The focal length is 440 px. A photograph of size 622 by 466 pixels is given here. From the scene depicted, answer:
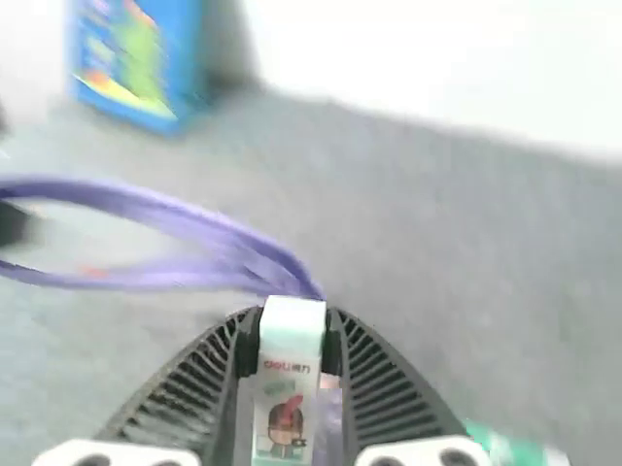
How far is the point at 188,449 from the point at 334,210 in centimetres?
35.0

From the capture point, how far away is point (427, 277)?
354 millimetres

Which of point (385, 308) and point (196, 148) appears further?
point (196, 148)

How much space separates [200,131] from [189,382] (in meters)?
0.483

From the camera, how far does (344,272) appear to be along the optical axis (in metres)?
0.370

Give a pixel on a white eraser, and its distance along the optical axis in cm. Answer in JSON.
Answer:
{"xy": [290, 360], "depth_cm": 12.4}

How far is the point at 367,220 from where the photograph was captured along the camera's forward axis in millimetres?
404

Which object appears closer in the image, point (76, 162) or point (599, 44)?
point (599, 44)

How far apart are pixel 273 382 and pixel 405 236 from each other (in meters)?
0.279

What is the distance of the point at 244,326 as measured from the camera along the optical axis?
0.118m

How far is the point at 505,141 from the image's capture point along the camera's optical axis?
0.445 meters

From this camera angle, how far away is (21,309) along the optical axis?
0.392 metres

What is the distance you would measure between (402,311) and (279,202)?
167 mm

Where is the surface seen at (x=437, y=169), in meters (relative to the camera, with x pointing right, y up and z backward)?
(0.130, 0.058, -0.434)

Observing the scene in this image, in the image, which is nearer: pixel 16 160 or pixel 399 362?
pixel 399 362

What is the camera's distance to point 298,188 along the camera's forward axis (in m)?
0.446

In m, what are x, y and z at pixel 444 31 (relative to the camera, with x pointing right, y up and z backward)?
(0.134, 0.190, -0.427)

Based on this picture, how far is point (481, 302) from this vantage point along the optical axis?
331 mm
